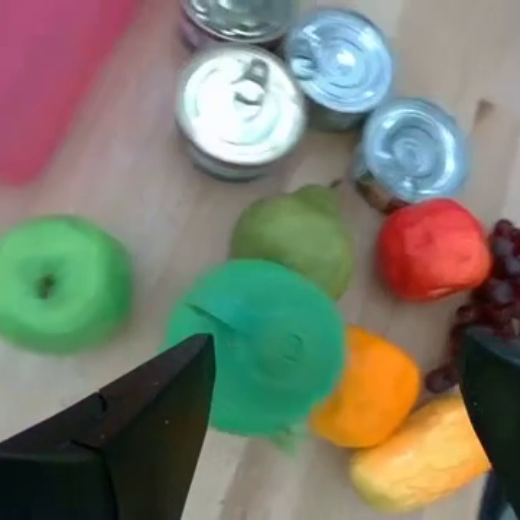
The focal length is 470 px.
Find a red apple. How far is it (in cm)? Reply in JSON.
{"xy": [432, 249], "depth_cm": 29.3}
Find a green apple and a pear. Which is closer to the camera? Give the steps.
Green apple: at (55, 283), depth ≈ 23.1 cm
Pear: at (295, 244), depth ≈ 26.5 cm
Comparison: 23.1 < 26.5
Closer: green apple
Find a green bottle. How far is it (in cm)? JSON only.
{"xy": [263, 344], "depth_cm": 16.9}
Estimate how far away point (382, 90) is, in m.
0.339
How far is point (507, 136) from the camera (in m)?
0.405
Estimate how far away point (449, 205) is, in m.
0.305
